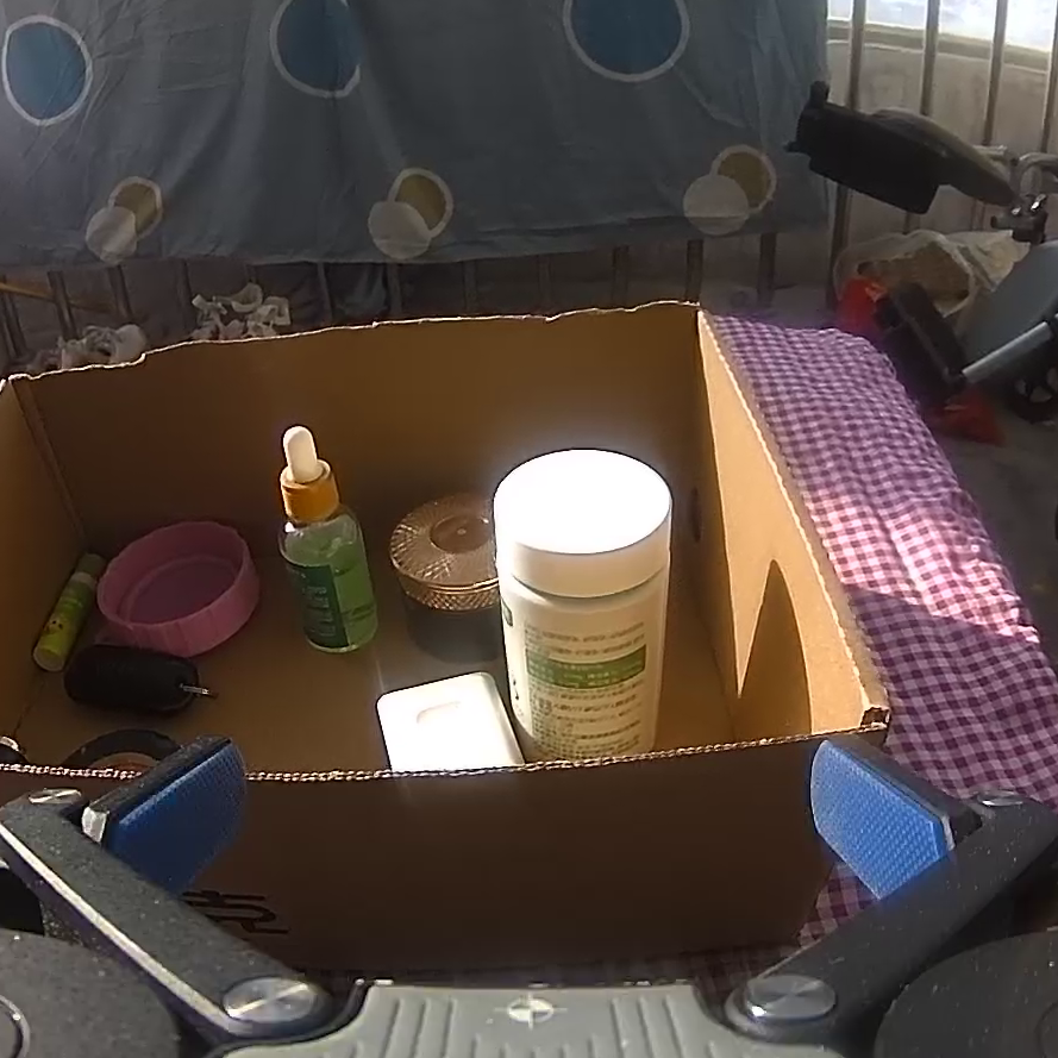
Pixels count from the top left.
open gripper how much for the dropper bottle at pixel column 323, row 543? 30 mm
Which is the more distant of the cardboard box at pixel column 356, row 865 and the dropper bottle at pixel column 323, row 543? The dropper bottle
